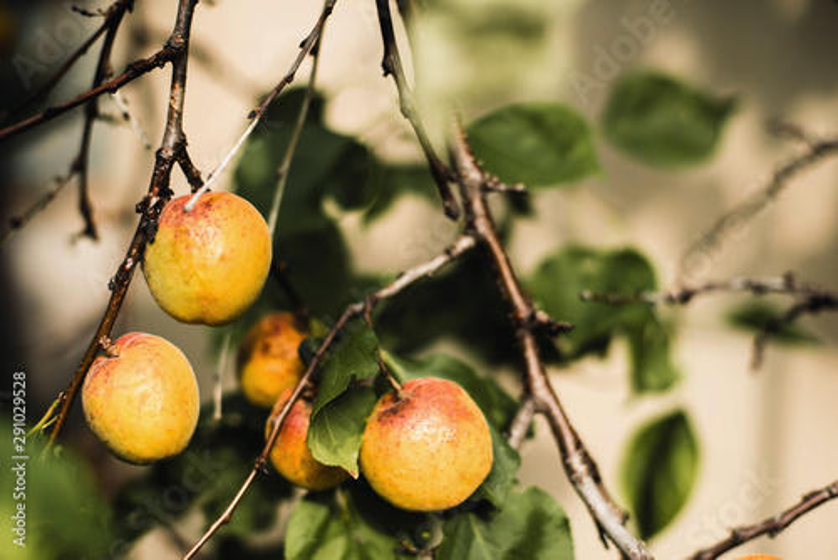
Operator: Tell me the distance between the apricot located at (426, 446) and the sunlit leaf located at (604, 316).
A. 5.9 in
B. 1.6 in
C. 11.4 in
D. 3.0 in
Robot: A.
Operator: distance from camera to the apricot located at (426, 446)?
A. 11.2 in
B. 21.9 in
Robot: A.
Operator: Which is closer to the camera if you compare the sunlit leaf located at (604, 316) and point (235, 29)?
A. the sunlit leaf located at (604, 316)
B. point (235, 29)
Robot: A.
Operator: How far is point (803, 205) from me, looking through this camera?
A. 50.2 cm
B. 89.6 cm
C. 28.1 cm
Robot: A.
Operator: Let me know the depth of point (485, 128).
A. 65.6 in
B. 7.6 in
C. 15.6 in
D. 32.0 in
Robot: C.
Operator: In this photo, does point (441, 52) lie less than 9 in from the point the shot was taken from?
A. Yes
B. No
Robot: B.
